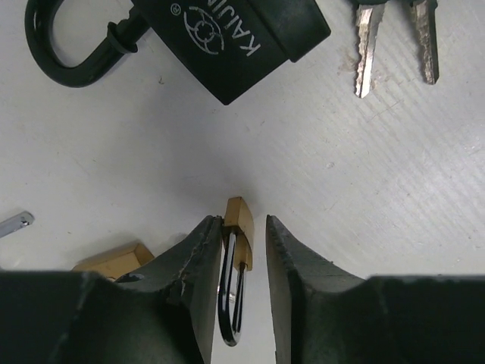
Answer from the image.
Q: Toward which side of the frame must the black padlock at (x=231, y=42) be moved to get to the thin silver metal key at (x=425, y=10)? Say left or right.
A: Right
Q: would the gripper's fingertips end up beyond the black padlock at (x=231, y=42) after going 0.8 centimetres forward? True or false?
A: False
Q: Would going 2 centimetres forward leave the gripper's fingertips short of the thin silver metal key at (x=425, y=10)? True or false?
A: True
